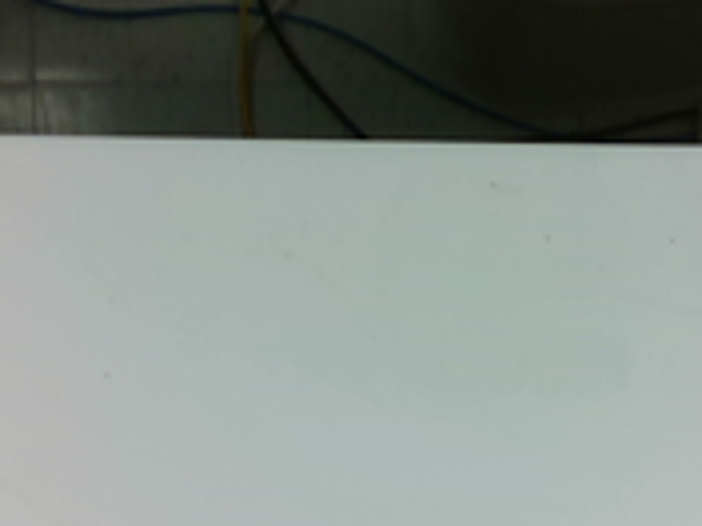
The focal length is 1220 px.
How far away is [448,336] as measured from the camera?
382mm

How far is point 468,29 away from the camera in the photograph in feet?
3.709

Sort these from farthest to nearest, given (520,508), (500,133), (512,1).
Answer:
(500,133) > (512,1) > (520,508)

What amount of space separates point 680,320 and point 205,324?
149 millimetres

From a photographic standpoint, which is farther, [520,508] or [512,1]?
[512,1]

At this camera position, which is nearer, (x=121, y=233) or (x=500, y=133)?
(x=121, y=233)

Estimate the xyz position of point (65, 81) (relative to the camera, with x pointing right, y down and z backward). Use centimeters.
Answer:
(-30.7, -19.6, -135.4)

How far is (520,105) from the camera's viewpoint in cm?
130.1

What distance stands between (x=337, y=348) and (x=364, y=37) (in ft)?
3.270

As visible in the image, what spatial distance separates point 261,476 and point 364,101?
0.988 m

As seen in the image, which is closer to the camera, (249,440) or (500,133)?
(249,440)

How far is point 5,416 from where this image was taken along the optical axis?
387mm

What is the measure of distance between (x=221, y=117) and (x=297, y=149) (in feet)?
3.197

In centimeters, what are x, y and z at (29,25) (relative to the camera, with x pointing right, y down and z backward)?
(-34.4, -25.5, -135.4)

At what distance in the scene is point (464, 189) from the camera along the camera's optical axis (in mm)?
384

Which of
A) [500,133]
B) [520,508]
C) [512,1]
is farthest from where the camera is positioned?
[500,133]

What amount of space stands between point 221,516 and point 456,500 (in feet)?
0.242

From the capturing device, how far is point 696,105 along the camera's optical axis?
1292mm

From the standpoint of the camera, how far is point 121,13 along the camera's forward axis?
1.351 meters

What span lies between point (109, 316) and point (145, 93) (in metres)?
0.994

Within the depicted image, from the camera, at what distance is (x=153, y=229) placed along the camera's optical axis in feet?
1.270

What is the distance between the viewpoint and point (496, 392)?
0.381 m

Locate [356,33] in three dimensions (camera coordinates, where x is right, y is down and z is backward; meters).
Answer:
(0.007, -0.250, -1.343)
